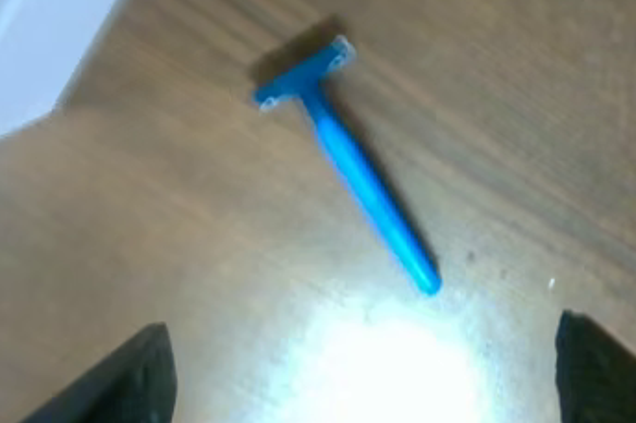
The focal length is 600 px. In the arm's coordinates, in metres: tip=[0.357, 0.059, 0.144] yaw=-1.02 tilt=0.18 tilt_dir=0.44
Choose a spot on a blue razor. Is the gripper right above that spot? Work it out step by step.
Blue razor: at (296, 85)
Spot straight below the gripper: (336, 131)
Offset right in the image ≈ -0.015 m
Offset up in the image ≈ 0.017 m
Image right, in the arm's axes = (cos(yaw), sin(yaw)) = (cos(-1.02), sin(-1.02)) = (0.523, -0.852)
Image up, in the arm's axes = (-sin(yaw), cos(yaw)) = (0.852, 0.523)
Move = offset right × image right + offset up × image up = -0.015 × (0.523, -0.852) + 0.017 × (0.852, 0.523) = (0.007, 0.022) m
Goal = tip + move = (0.357, 0.059) + (0.007, 0.022) = (0.364, 0.081) m
Distance to move = √(0.007² + 0.022²) = 0.023 m
Lined up (within 0.02 m)? 0.023 ≥ 0.02, so no
